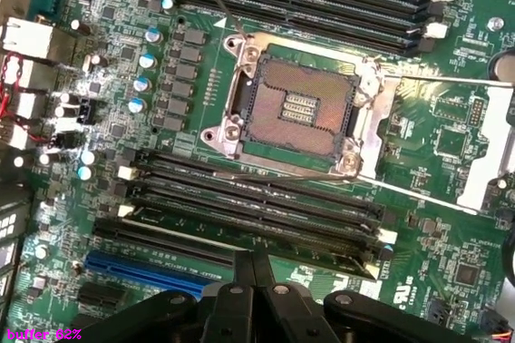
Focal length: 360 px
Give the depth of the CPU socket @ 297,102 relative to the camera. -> around 21.0cm
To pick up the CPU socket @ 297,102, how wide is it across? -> around 5.8cm
